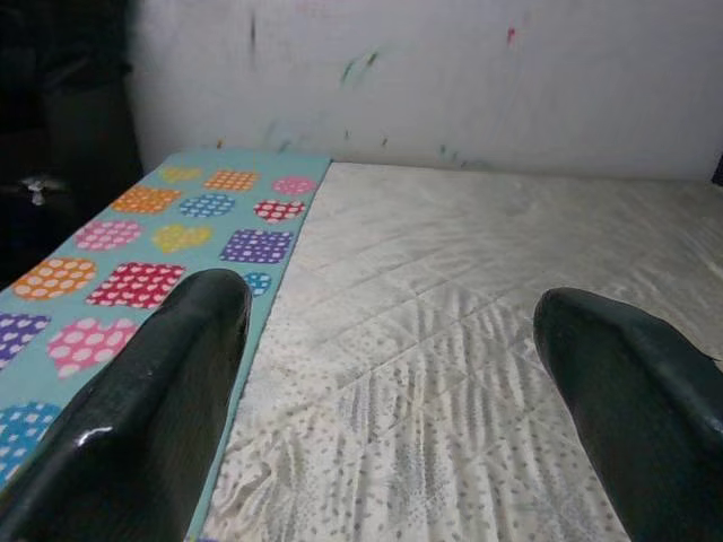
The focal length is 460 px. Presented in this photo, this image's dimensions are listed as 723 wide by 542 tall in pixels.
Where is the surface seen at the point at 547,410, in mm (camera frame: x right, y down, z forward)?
(247, 187, 624)

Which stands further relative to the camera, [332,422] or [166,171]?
[166,171]

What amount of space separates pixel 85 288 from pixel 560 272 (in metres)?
0.910

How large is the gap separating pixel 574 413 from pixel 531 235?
3.490ft

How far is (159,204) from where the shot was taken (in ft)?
3.615

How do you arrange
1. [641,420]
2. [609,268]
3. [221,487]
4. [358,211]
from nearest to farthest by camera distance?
1. [641,420]
2. [221,487]
3. [609,268]
4. [358,211]

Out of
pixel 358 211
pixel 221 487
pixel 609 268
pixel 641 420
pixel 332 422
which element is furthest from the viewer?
pixel 358 211

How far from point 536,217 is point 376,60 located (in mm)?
648

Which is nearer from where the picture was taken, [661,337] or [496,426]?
[661,337]

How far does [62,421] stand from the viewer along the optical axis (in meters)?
0.059

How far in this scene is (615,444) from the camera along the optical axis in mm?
75

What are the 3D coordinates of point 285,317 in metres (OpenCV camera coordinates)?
(-0.135, 0.076, 0.778)

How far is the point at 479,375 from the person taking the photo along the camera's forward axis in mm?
677

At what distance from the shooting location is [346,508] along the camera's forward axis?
0.497 m

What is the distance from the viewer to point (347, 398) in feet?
2.074

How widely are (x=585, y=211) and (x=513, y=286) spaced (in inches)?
19.16

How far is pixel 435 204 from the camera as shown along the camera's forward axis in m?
1.212

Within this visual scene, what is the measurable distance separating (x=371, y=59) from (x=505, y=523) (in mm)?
1239

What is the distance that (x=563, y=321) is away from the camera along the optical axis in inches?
3.64

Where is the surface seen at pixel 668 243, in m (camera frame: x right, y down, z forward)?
(0.718, -0.070, 1.086)

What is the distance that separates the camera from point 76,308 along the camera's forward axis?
76.7 centimetres

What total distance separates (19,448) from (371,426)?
1.367ft

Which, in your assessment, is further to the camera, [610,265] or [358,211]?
[358,211]
